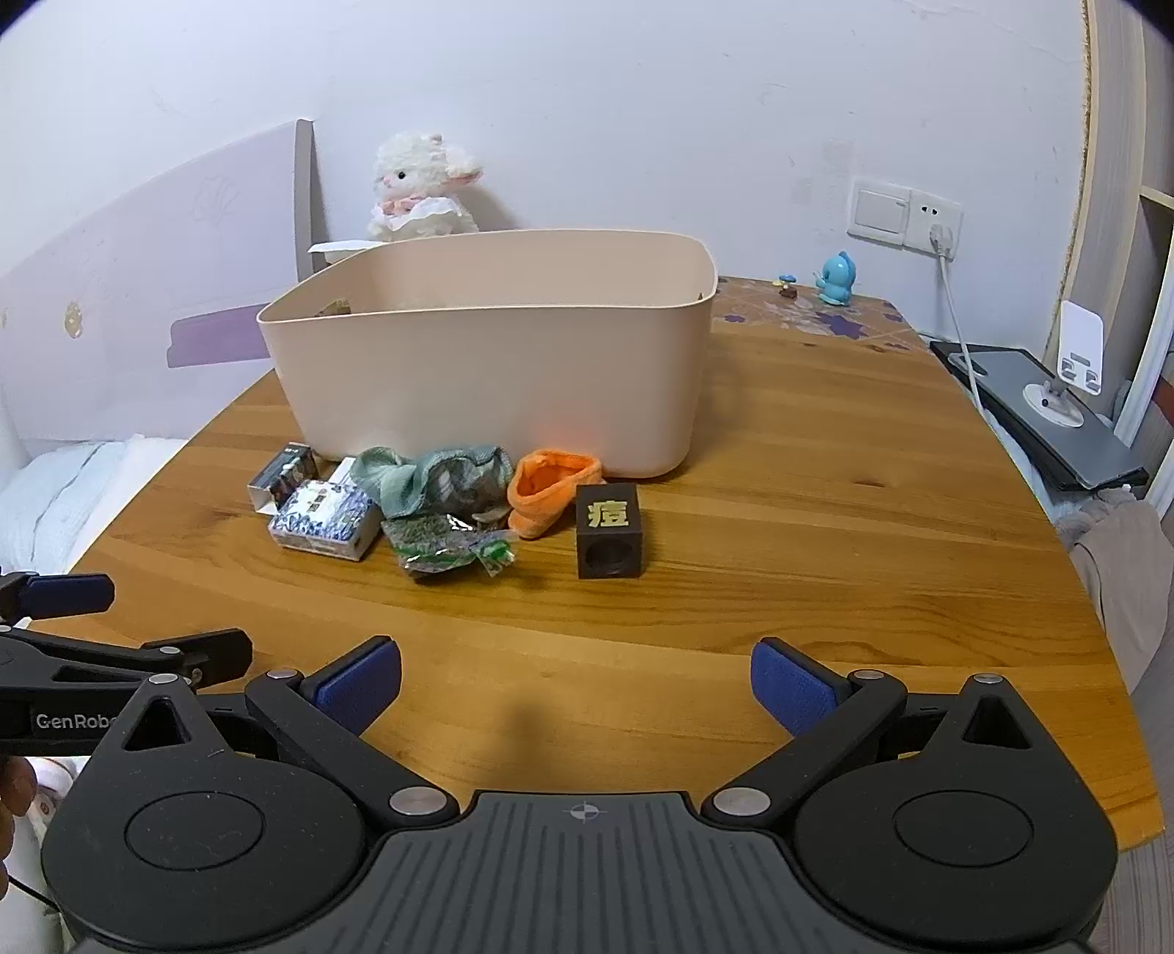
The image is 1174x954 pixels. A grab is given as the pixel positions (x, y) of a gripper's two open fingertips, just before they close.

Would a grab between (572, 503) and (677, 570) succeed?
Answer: No

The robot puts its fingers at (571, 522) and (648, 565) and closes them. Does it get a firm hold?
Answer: No

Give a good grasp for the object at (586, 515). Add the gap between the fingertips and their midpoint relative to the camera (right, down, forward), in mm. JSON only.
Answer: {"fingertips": [[559, 545], [657, 541]], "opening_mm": 53, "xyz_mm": [12, 16, 297]}

